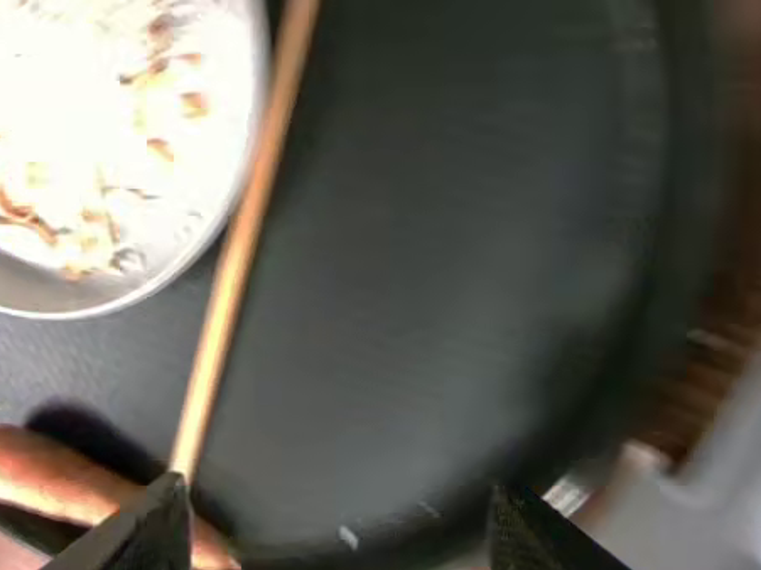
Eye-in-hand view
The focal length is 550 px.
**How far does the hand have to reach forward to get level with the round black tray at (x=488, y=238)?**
Roughly 121 millimetres ahead of the tips.

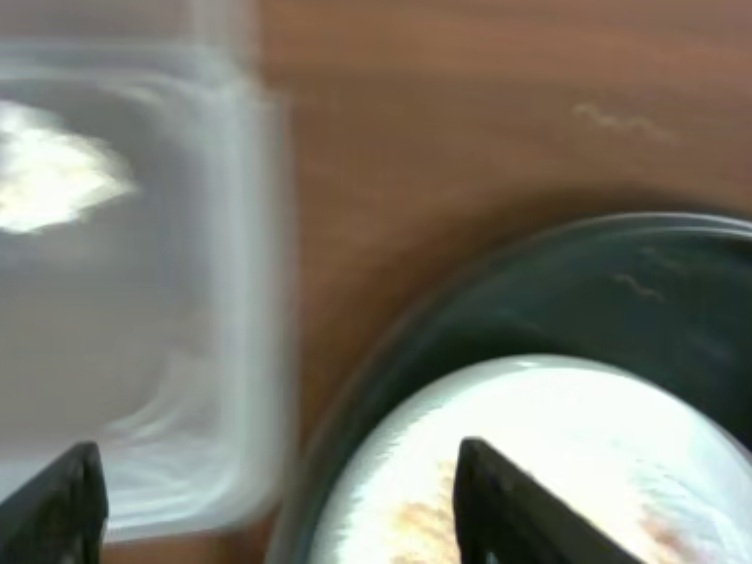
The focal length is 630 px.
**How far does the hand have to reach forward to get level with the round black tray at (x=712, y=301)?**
Roughly 163 millimetres ahead of the tips.

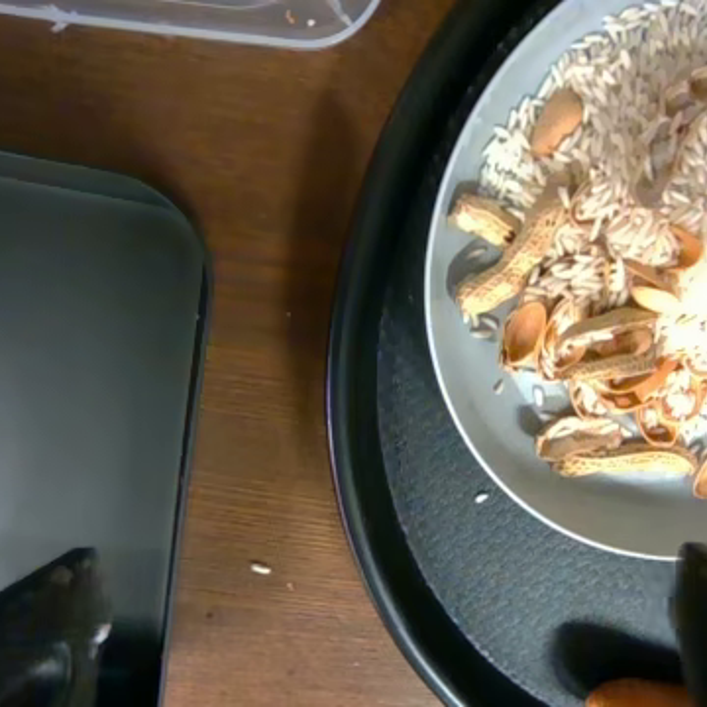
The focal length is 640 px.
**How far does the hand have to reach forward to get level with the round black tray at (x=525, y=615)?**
Roughly 100 millimetres ahead of the tips.

